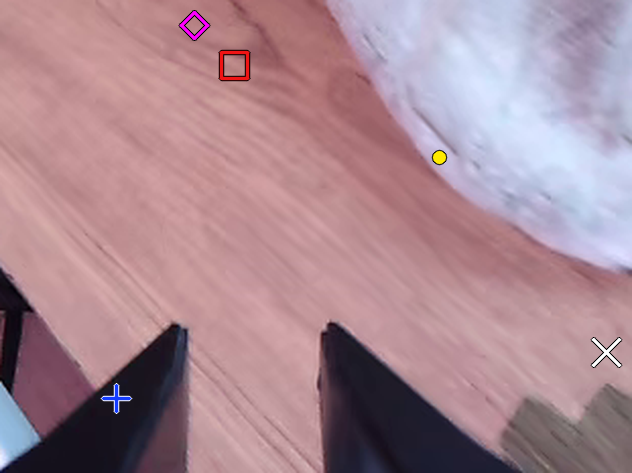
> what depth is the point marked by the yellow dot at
7.7 in
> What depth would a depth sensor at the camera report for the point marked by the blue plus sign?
4.2 in
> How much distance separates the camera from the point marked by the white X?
6.6 in
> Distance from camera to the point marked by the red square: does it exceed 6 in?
yes
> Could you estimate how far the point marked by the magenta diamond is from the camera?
10.0 in
